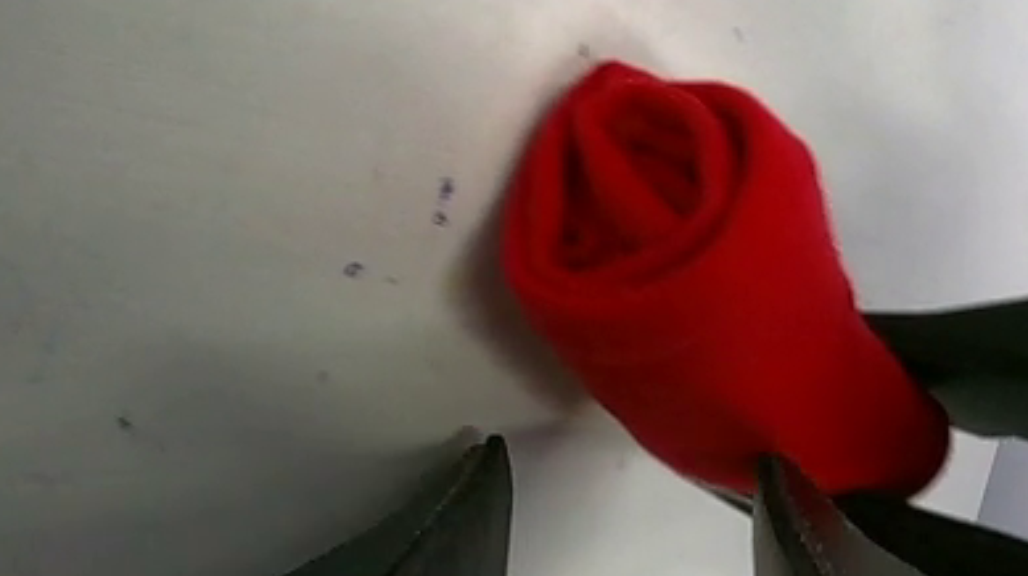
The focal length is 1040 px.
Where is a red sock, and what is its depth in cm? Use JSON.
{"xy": [688, 276], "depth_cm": 12.1}
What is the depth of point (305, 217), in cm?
11.4
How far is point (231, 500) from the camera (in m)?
0.116
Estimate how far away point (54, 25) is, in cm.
8.5
